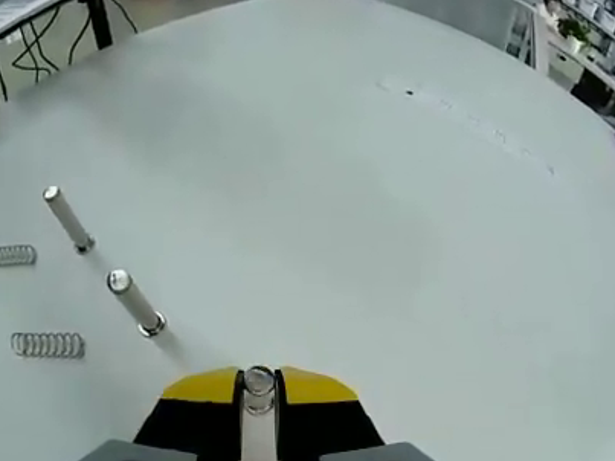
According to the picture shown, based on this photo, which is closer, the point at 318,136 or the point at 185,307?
the point at 185,307

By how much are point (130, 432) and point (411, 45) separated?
700mm

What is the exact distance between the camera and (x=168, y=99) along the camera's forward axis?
0.321 m

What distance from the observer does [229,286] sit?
0.195 meters

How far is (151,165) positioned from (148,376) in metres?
0.179

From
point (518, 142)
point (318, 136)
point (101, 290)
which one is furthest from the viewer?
point (518, 142)

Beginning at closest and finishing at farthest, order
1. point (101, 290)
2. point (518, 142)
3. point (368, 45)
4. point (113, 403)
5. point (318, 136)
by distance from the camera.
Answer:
point (113, 403) < point (101, 290) < point (318, 136) < point (518, 142) < point (368, 45)

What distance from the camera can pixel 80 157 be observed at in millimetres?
251

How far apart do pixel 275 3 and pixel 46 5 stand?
56.3cm

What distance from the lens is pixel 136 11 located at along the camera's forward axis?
3.259m

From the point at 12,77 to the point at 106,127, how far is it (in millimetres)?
617

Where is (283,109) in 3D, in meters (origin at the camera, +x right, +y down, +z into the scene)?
(-0.023, -0.128, 0.324)

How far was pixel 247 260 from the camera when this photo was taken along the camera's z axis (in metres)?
0.208

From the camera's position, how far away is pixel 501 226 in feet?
0.852

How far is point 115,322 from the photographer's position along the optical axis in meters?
0.166

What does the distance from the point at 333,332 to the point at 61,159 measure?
0.969 feet

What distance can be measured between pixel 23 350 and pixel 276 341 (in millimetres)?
167

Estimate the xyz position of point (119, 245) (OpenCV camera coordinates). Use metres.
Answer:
(-0.131, 0.011, 0.200)

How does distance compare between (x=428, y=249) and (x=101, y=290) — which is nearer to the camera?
(x=101, y=290)

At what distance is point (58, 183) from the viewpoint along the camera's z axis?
0.227 m

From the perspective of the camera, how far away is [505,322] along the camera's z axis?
20.1 centimetres

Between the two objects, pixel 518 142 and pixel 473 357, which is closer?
pixel 473 357

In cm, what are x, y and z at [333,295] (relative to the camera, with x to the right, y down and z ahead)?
(1.7, 4.0, 20.0)
